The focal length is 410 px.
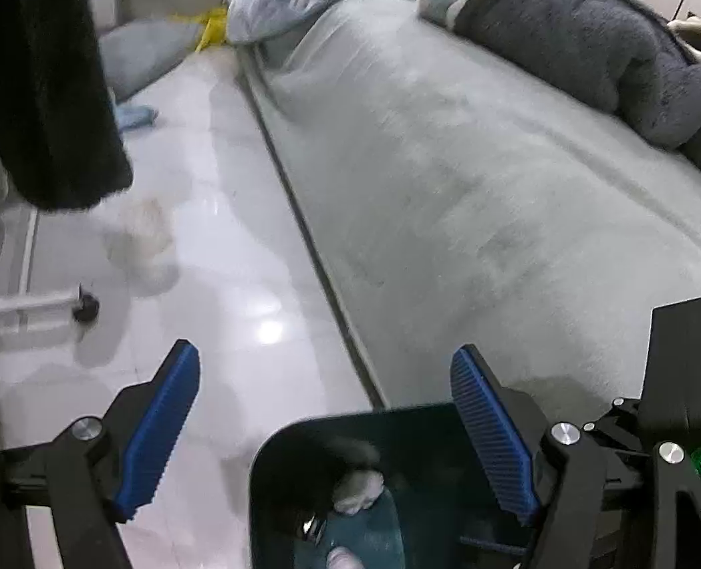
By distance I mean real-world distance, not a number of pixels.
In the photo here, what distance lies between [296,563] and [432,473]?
8.29 inches

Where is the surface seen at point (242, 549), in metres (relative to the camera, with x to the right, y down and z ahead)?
(-0.134, 0.355, 0.447)

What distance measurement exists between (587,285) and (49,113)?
44.7cm

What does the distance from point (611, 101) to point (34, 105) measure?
62.2 cm

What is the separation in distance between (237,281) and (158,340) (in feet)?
0.563

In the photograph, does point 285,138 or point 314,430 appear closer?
point 314,430

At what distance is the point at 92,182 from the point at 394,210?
0.313 m

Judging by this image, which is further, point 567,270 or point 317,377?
point 317,377

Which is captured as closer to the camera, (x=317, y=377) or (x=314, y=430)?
(x=314, y=430)

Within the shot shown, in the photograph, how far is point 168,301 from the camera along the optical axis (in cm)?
62.6

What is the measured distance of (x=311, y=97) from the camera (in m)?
0.603

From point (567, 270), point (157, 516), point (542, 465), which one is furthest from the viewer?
point (157, 516)

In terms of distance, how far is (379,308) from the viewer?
1.587 feet

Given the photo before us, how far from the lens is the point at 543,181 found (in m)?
0.298

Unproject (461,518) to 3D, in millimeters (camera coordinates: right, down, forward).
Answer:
(127, 265, 396)

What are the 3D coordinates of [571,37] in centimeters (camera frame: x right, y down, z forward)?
(25.7, -26.8, 35.3)

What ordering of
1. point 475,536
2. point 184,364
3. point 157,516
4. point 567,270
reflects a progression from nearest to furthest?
point 184,364 → point 567,270 → point 475,536 → point 157,516

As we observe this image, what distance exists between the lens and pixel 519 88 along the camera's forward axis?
1.245 feet

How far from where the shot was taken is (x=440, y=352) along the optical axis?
0.380m

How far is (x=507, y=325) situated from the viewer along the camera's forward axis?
30.3 cm

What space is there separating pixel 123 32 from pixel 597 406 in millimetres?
1437

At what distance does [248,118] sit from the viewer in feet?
3.160

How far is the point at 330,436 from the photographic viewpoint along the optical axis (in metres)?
0.336
